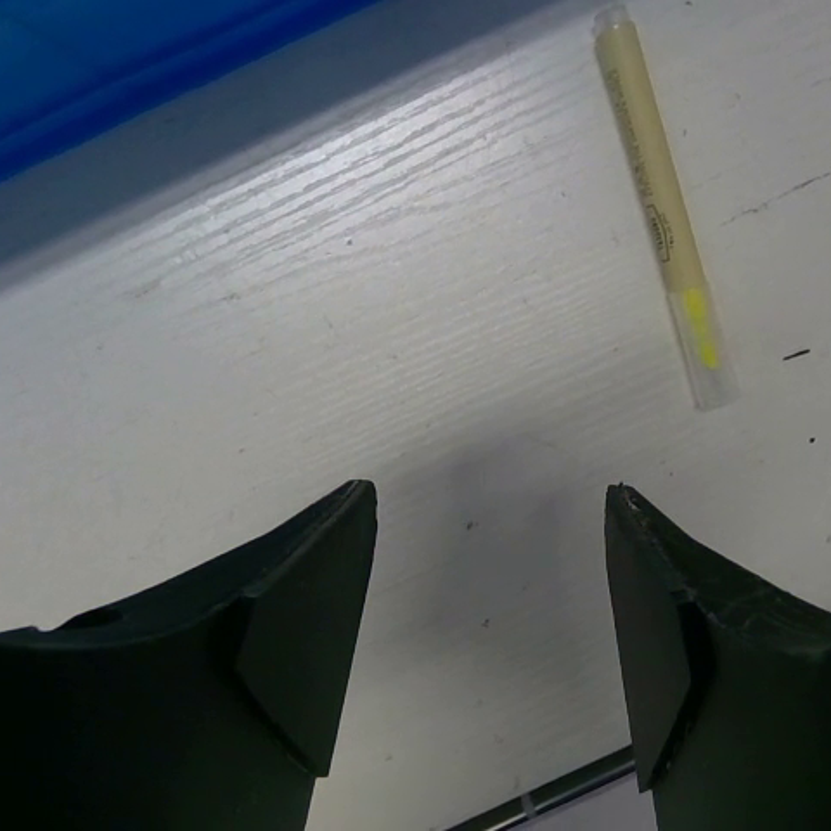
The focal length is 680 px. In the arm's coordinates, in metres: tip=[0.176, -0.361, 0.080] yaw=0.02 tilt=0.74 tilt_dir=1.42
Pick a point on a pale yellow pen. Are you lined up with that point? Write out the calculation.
Pale yellow pen: pixel (618, 42)
Where the gripper would land if it went straight down: (465, 441)
Error right in the picture ≈ 0.044 m
Error up in the picture ≈ 0.116 m
Picture right, in the arm's axes = (cos(yaw), sin(yaw)) = (cos(0.02), sin(0.02)) = (1.000, 0.020)
Picture up, in the arm's axes = (-sin(yaw), cos(yaw)) = (-0.020, 1.000)
Move = error right × picture right + error up × picture up = 0.044 × (1.000, 0.020) + 0.116 × (-0.020, 1.000) = (0.042, 0.117) m
New position = tip + move = (0.176, -0.361) + (0.042, 0.117) = (0.218, -0.244) m
Length of the move = √(0.042² + 0.117²) = 0.124 m
Lined up (within 0.02 m)? 0.124 ≥ 0.02, so no
